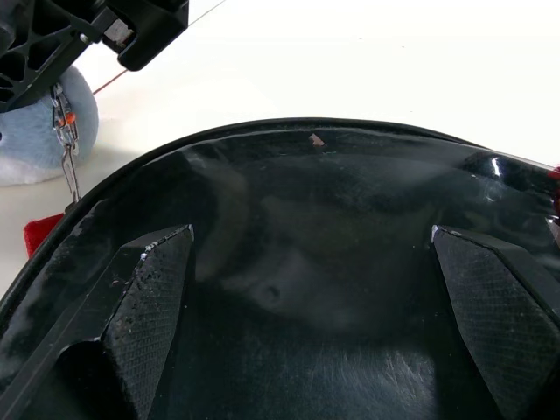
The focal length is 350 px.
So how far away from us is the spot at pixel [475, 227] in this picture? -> 115 millimeters
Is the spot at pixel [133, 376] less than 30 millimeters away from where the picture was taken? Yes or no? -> no
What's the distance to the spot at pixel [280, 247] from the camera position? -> 108 millimeters
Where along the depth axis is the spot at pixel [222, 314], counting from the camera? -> 91 millimeters
